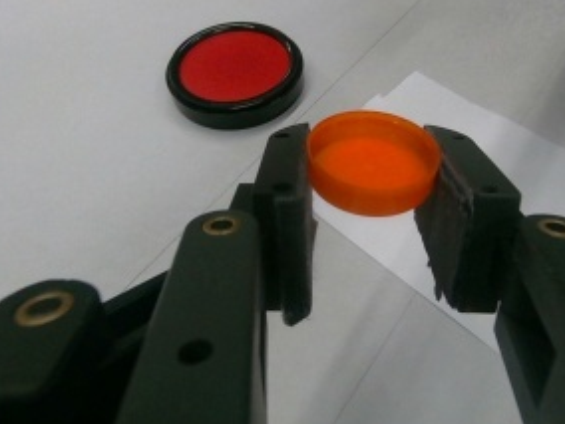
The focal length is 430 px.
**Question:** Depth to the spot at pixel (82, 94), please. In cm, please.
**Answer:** 23.9

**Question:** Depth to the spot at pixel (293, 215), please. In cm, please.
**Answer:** 7.9

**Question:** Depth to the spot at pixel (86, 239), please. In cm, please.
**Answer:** 19.0

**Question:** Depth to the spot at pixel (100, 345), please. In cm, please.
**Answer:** 6.4

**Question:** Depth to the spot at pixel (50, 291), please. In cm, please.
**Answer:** 6.6

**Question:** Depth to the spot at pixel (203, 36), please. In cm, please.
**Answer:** 23.5

